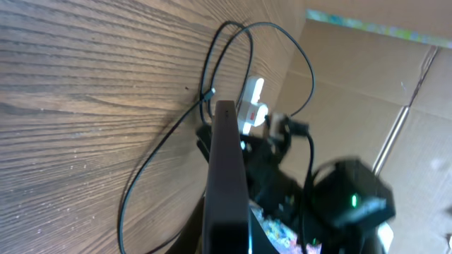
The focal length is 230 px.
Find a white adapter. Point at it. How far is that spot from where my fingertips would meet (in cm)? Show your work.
Where the fingertips would meet: at (224, 208), depth ≈ 9.5 cm
White adapter: at (253, 110), depth ≈ 52.7 cm
Ahead = object depth − fingertip depth = 52.7 − 9.5 = 43.2 cm
Right of the fingertips ≈ 6.2 cm
Down from the fingertips ≈ -7.3 cm
Distance = √(ahead² + right² + down²) = √(43.2² + 6.2² + (-7.3)²) = 44.2 cm
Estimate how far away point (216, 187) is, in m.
0.072
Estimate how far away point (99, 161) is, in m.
0.225
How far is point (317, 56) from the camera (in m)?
0.885
